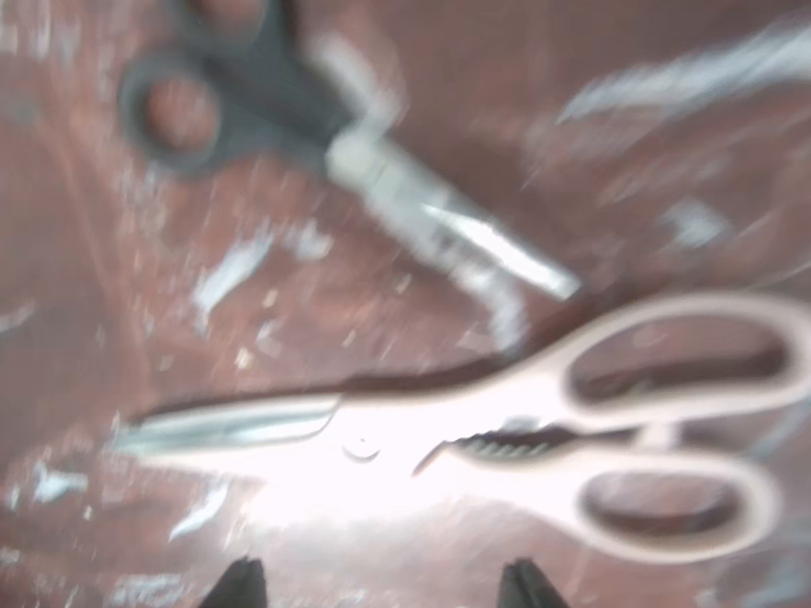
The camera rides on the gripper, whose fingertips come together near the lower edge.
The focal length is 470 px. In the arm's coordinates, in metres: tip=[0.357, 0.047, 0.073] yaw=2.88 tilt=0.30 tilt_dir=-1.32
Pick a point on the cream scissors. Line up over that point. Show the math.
Cream scissors: pixel (327, 439)
Where the gripper would land: (407, 454)
Gap right in the image ≈ -0.026 m
Gap up in the image ≈ 0.002 m
Image right, in the arm's axes = (cos(yaw), sin(yaw)) = (cos(2.88), sin(2.88)) = (-0.966, 0.259)
Image up, in the arm's axes = (-sin(yaw), cos(yaw)) = (-0.259, -0.966)
Move = gap right * image right + gap up * image up = -0.026 * (-0.966, 0.259) + 0.002 * (-0.259, -0.966) = (0.025, -0.009) m
Target = tip + move = (0.357, 0.047) + (0.025, -0.009) = (0.382, 0.038) m
Length of the move = sqrt(0.025^2 + (-0.009)^2) = 0.027 m
Already lined up (within 0.02 m)? 0.027 >= 0.02, so no
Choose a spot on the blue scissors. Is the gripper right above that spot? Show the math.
Blue scissors: pixel (280, 112)
Where the gripper would land: (407, 454)
Gap right in the image ≈ -0.036 m
Gap up in the image ≈ 0.092 m
Image right, in the arm's axes = (cos(yaw), sin(yaw)) = (cos(2.88), sin(2.88)) = (-0.966, 0.259)
Image up, in the arm's axes = (-sin(yaw), cos(yaw)) = (-0.259, -0.966)
Move = gap right * image right + gap up * image up = -0.036 * (-0.966, 0.259) + 0.092 * (-0.259, -0.966) = (0.011, -0.098) m
Target = tip + move = (0.357, 0.047) + (0.011, -0.098) = (0.368, -0.051) m
Length of the move = sqrt(0.011^2 + (-0.098)^2) = 0.099 m
Lined up (within 0.02 m)? 0.099 >= 0.02, so no
